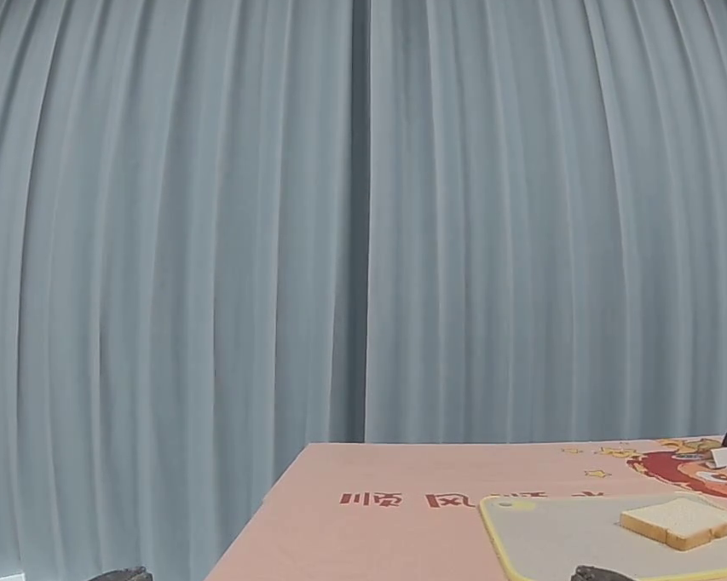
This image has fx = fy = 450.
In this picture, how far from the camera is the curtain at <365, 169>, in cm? 135.7 centimetres
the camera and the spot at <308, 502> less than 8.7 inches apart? No
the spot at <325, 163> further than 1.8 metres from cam No
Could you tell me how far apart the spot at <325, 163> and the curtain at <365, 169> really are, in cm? 12.2 centimetres
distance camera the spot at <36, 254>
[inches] 53.1 inches
